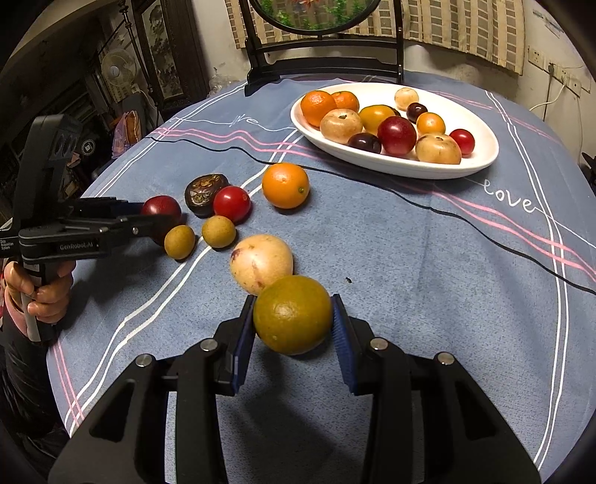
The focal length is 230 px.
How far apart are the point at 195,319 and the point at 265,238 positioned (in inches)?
2.89

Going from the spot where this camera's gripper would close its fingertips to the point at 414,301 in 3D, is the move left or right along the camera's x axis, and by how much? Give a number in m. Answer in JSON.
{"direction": "right", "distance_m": 0.070}

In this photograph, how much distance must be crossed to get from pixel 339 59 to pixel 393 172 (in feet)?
1.29

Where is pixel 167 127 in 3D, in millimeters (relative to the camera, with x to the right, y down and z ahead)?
(-273, -248, 387)

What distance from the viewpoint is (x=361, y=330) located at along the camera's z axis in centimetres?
8.6

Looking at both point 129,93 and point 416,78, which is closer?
point 416,78

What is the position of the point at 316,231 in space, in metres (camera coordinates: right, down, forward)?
(0.016, -0.009, 0.169)

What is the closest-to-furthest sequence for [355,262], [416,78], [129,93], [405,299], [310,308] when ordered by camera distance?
[310,308], [405,299], [355,262], [416,78], [129,93]

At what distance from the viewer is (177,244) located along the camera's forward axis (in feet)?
0.54

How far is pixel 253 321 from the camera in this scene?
0.339 feet

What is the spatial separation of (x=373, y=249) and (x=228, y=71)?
1631 mm

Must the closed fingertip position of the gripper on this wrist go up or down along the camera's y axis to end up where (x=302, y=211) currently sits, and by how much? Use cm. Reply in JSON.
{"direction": "up", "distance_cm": 6.2}

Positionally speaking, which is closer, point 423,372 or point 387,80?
point 423,372

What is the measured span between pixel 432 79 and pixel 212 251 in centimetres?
59.5

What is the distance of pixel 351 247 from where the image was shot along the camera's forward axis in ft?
0.51

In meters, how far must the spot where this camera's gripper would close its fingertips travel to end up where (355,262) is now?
0.05

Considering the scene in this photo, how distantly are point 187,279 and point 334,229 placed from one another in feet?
0.39

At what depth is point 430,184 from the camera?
0.577 feet

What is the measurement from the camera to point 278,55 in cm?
96.6

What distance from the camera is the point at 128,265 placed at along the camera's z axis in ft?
0.59

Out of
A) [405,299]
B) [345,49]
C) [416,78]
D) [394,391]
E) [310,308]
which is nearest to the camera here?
[394,391]

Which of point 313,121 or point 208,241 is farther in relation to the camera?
point 313,121

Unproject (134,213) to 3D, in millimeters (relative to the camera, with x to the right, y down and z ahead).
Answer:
(-160, -30, 187)

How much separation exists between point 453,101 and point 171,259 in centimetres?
49.4

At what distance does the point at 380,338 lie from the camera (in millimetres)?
77

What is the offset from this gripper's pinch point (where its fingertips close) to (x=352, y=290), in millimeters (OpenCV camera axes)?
(34, -7, 6)

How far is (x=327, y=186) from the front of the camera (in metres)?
0.20
